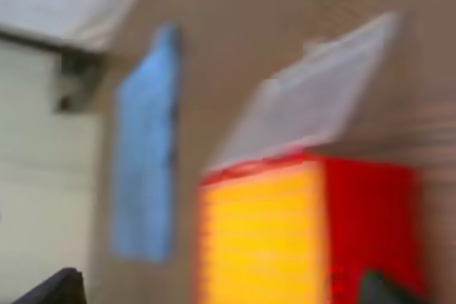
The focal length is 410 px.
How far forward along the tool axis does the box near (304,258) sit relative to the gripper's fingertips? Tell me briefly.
It's 0.059 m.

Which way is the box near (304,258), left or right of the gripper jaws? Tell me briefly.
That's right.

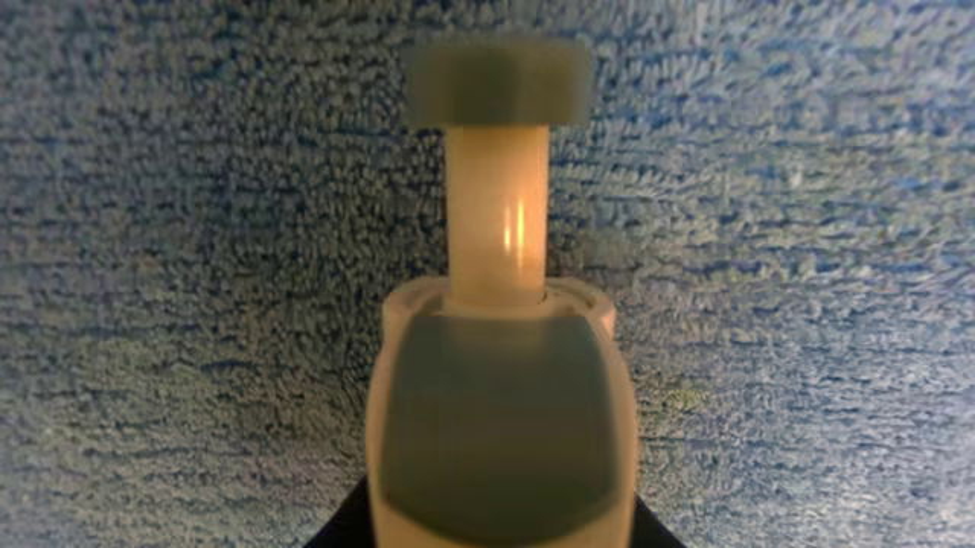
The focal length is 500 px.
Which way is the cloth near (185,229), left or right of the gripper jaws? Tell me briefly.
That's left.

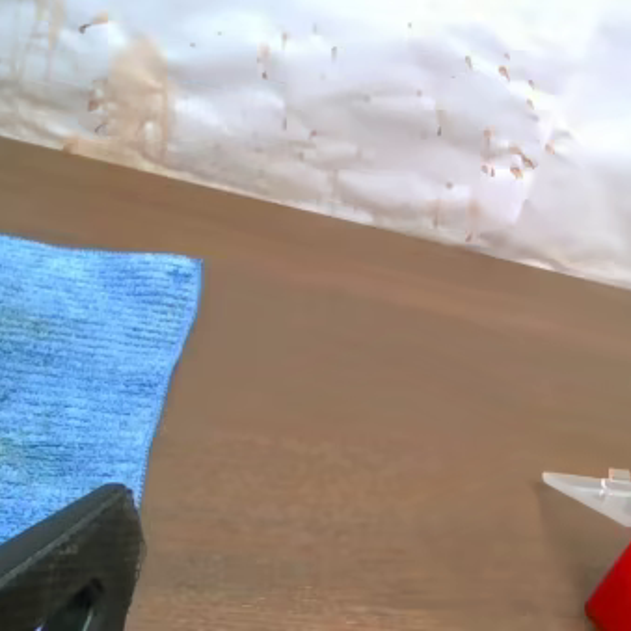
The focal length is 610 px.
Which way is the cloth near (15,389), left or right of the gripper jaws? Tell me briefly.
That's left.

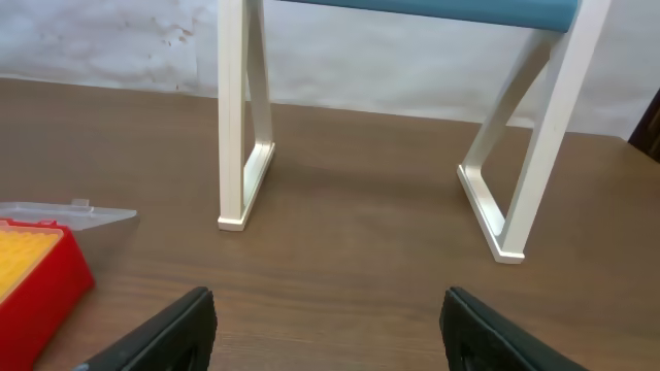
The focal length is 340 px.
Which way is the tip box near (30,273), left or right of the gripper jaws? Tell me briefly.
That's left.

